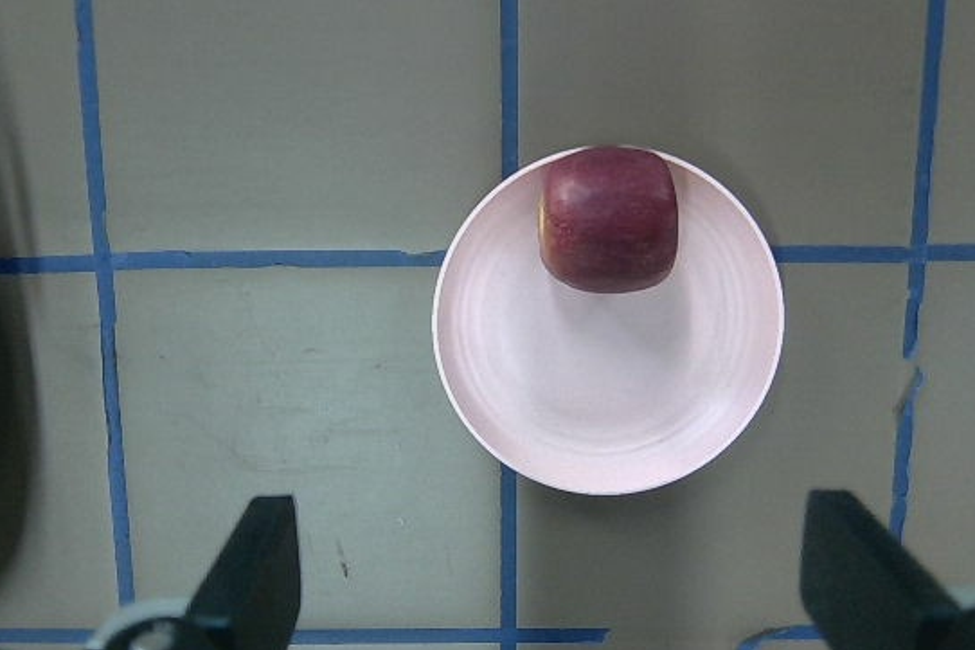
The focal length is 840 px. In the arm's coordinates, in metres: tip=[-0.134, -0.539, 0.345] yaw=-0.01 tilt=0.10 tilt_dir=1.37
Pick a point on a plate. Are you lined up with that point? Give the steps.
Plate: pixel (608, 379)
Spot straight below the gripper: (510, 314)
Gap right in the image ≈ 0.057 m
Gap up in the image ≈ -0.040 m
Image right, in the arm's axes = (cos(yaw), sin(yaw)) = (cos(-0.01), sin(-0.01)) = (1.000, -0.010)
Image up, in the arm's axes = (-sin(yaw), cos(yaw)) = (0.010, 1.000)
Move = gap right × image right + gap up × image up = 0.057 × (1.000, -0.010) + (-0.040) × (0.010, 1.000) = (0.057, -0.041) m
New position = tip + move = (-0.134, -0.539) + (0.057, -0.041) = (-0.077, -0.580) m
Length of the move = √(0.057² + (-0.041)²) = 0.070 m
Lined up (within 0.02 m)? 0.070 ≥ 0.02, so no
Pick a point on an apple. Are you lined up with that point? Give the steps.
Apple: pixel (612, 218)
Spot straight below the gripper: (510, 314)
Gap right in the image ≈ 0.049 m
Gap up in the image ≈ 0.054 m
Image right, in the arm's axes = (cos(yaw), sin(yaw)) = (cos(-0.01), sin(-0.01)) = (1.000, -0.010)
Image up, in the arm's axes = (-sin(yaw), cos(yaw)) = (0.010, 1.000)
Move = gap right × image right + gap up × image up = 0.049 × (1.000, -0.010) + 0.054 × (0.010, 1.000) = (0.050, 0.054) m
New position = tip + move = (-0.134, -0.539) + (0.050, 0.054) = (-0.084, -0.485) m
Length of the move = √(0.050² + 0.054²) = 0.074 m
Lined up (within 0.02 m)? 0.074 ≥ 0.02, so no
